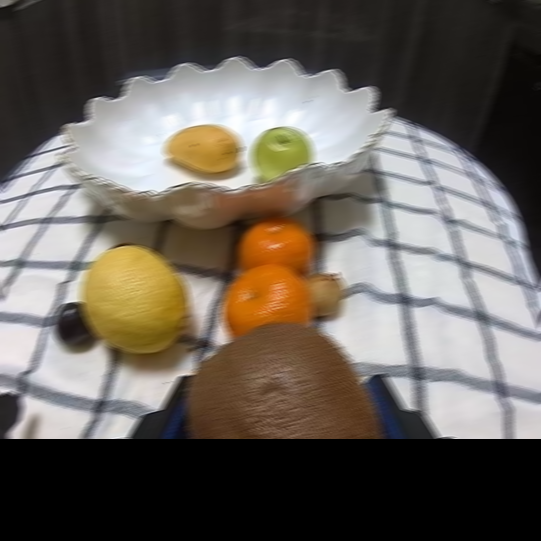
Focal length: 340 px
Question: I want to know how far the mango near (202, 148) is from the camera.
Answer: 27.5 cm

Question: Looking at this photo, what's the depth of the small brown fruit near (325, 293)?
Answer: 18.4 cm

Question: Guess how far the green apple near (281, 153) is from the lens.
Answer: 25.4 cm

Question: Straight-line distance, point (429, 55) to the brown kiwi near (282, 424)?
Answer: 87.1 cm

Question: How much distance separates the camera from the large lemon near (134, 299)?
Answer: 14.4 cm

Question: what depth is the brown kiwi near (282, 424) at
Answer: 6.9 cm

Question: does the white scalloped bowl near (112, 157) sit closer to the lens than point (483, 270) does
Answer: No

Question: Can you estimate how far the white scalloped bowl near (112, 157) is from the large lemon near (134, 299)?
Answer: 20.3 cm

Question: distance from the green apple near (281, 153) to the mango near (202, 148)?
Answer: 6.8 cm

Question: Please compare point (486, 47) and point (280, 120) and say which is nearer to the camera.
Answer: Point (280, 120)

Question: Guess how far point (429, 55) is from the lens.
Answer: 69.6 cm

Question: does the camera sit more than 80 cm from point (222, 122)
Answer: No

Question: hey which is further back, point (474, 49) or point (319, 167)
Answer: Point (474, 49)

